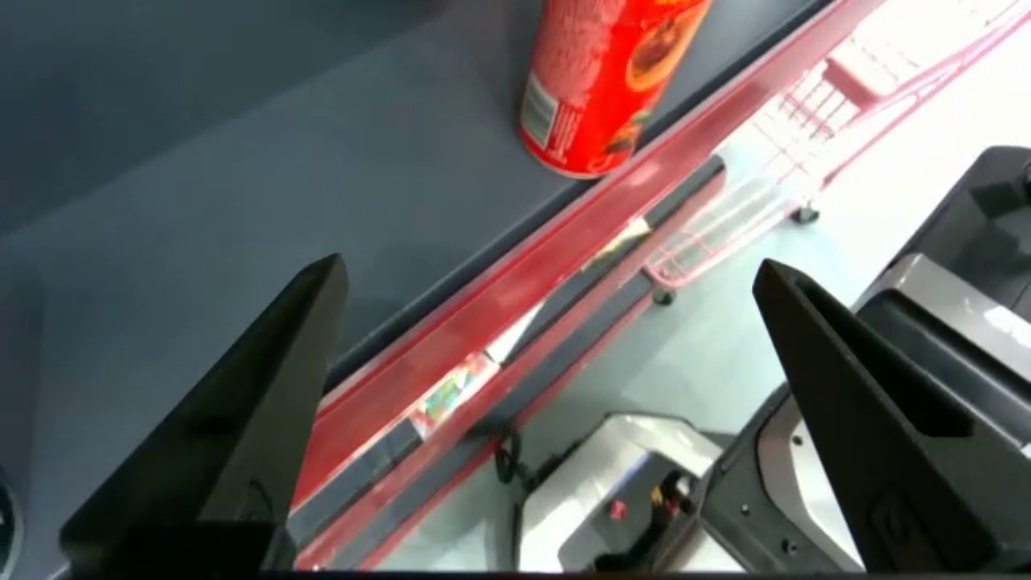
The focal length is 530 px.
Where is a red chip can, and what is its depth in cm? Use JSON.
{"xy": [614, 42], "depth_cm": 20.4}
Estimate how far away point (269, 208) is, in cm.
24.5
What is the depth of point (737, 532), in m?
0.341
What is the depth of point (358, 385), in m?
0.219
